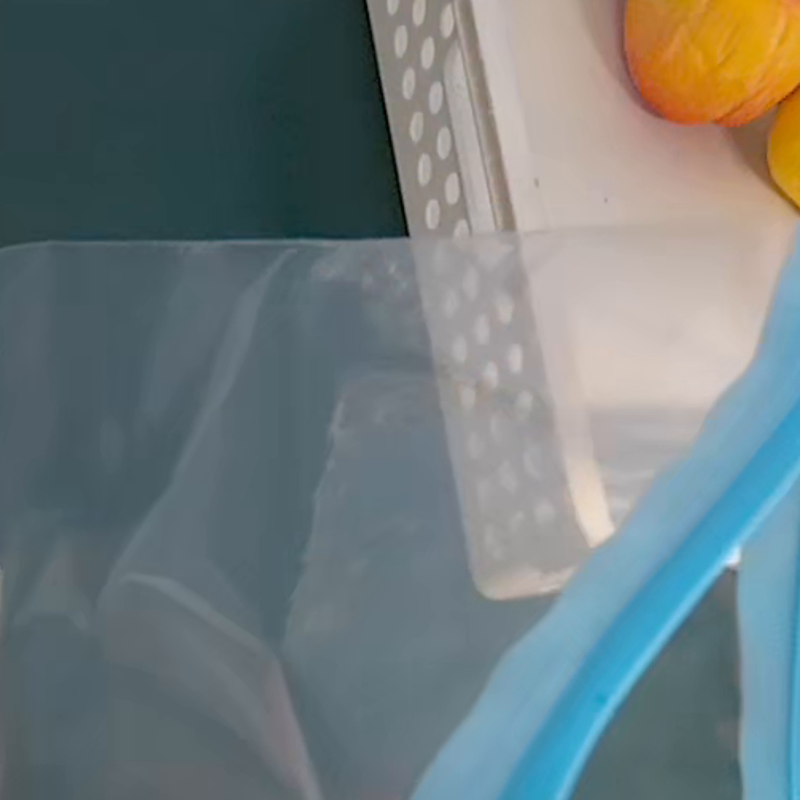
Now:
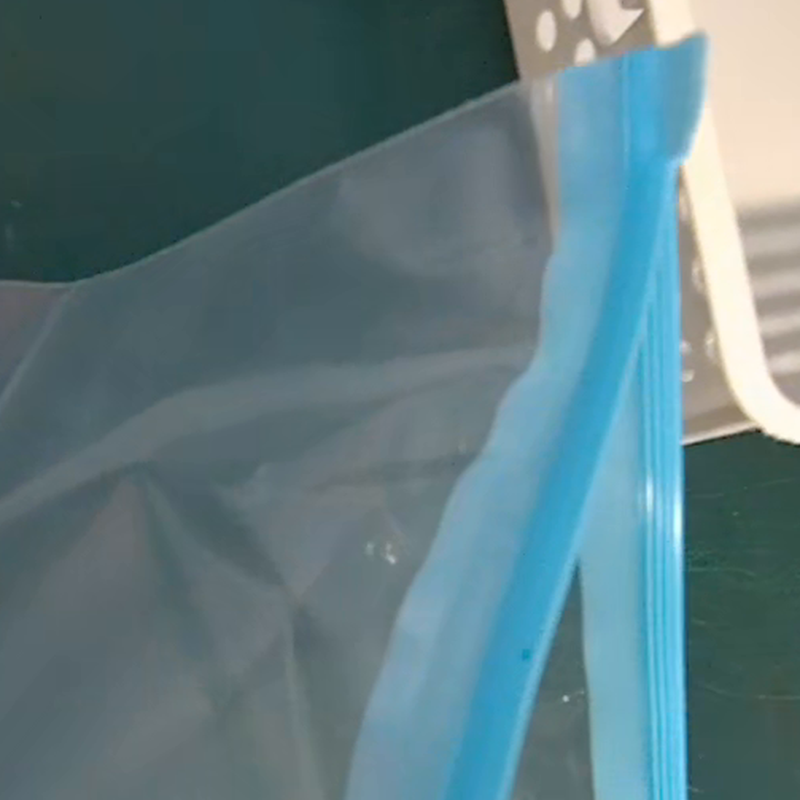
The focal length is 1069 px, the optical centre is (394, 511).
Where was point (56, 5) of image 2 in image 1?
[54, 205]
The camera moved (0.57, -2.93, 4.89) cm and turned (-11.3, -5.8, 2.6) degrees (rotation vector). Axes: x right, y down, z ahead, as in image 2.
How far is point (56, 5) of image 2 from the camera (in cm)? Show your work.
In image 1: (54, 205)
Lens distortion: small, but non-square pixels can throw off triangulation
Depth by eye ≈ 25.2 cm
